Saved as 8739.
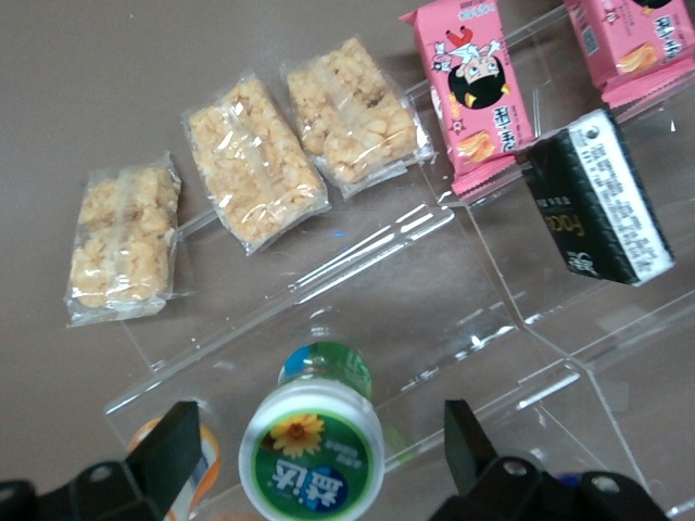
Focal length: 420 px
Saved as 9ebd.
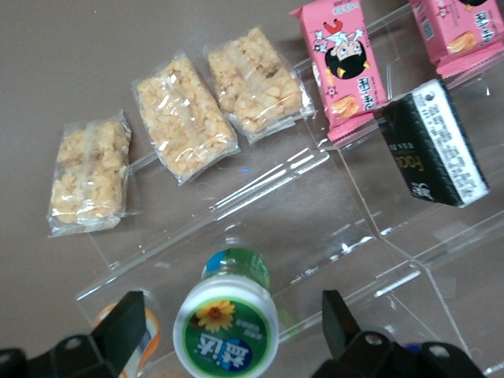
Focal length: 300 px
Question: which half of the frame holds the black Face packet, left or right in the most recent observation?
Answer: right

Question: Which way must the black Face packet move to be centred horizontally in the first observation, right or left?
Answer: left

